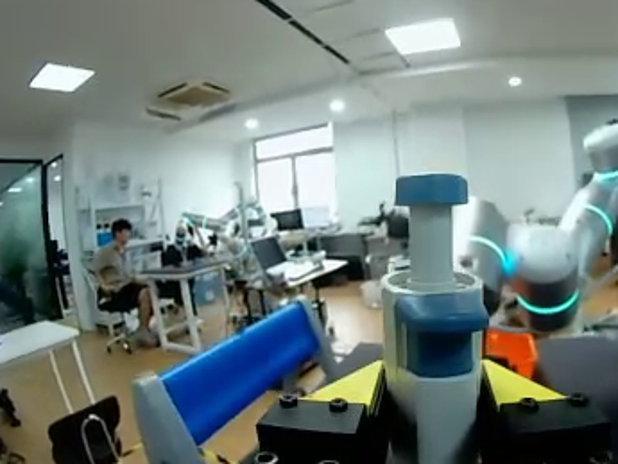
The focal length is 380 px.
i need the depth for the spot at pixel 446,119
A: 2.78 m
B: 5.13 m
C: 1.51 m
D: 0.82 m
B: 5.13 m
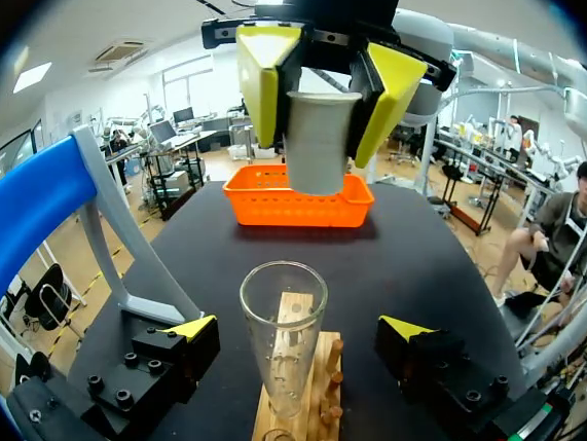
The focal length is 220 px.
i need the depth for the spot at pixel 392,249
A: 0.38 m
B: 0.59 m
C: 0.25 m
D: 0.91 m
A: 0.38 m
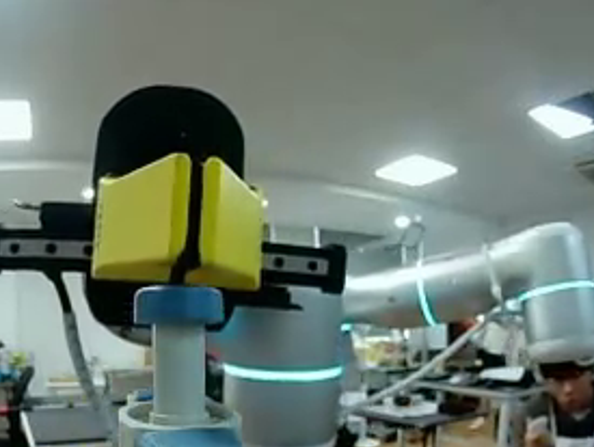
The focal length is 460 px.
i need the depth for the spot at pixel 515,150
A: 2.29 m
B: 1.35 m
C: 6.57 m
D: 3.88 m
D: 3.88 m
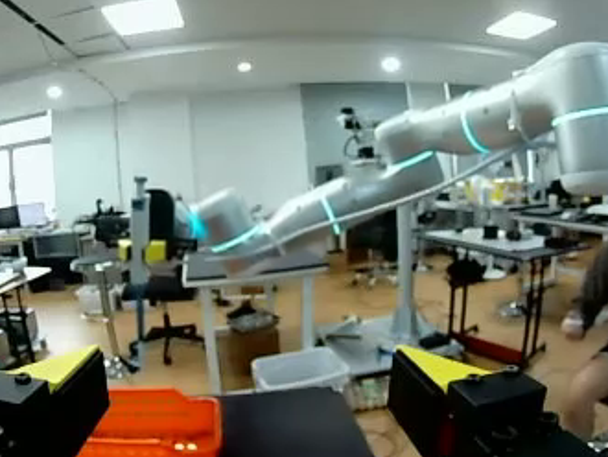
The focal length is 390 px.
i need the depth for the spot at pixel 190,363
A: 0.97 m
B: 2.45 m
C: 0.61 m
D: 1.54 m
B: 2.45 m
